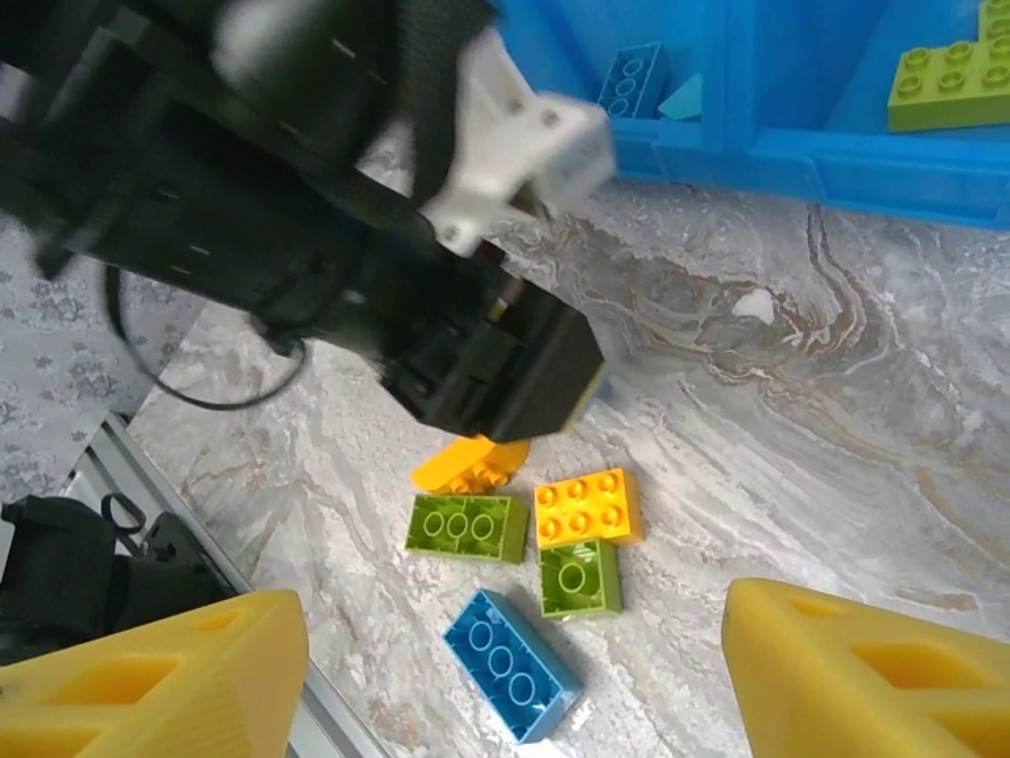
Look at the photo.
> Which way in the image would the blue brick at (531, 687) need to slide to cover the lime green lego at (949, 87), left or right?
right
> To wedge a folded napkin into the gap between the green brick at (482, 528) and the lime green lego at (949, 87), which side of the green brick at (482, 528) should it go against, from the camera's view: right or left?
right
